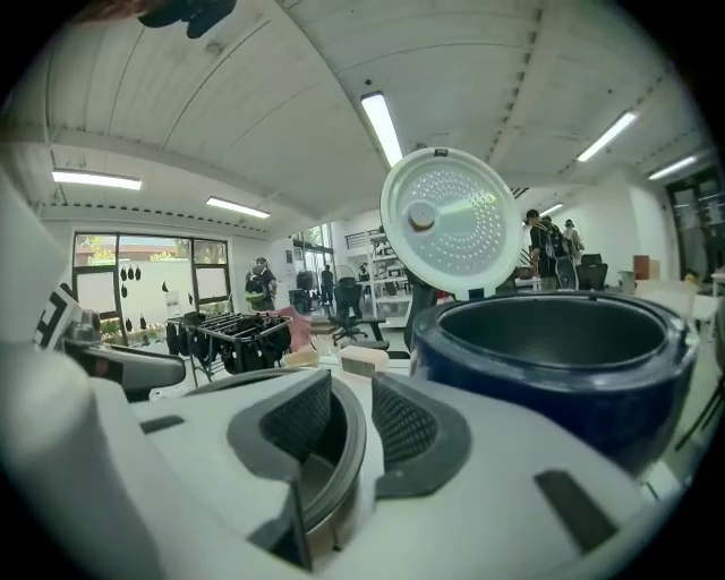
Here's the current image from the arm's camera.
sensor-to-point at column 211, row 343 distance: 0.86 m
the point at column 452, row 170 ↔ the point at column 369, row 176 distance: 2.97 m
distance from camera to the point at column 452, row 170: 0.25 m
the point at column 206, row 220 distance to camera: 3.01 m
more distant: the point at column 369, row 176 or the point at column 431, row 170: The point at column 369, row 176
